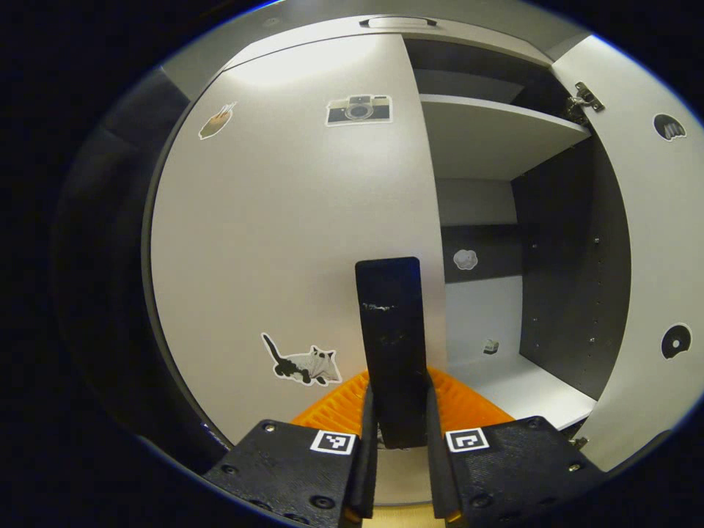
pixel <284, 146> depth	14.5 cm.
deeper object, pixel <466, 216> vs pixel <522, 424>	Pixel <466, 216>.
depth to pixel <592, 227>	17.4 cm.
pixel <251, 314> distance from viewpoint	14.9 cm.
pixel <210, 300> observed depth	15.3 cm.
